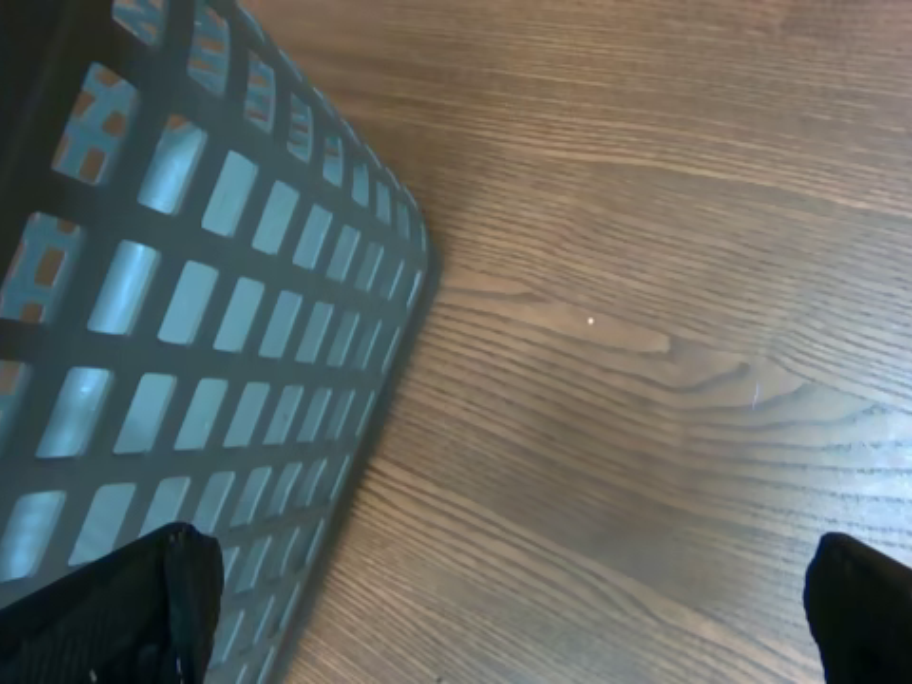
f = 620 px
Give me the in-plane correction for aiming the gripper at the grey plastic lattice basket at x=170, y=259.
Shift 97 mm left and 16 mm up.
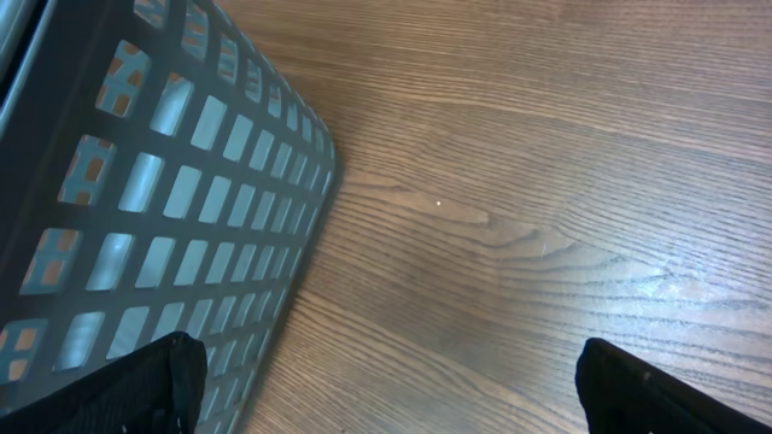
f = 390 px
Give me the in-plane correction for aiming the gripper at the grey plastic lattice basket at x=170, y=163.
Shift 97 mm left and 17 mm up.
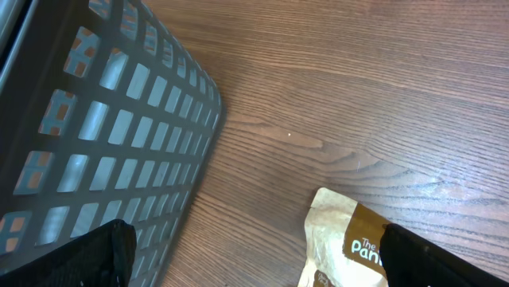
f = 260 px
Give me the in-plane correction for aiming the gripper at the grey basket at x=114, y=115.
Shift 98 mm left and 10 mm up.
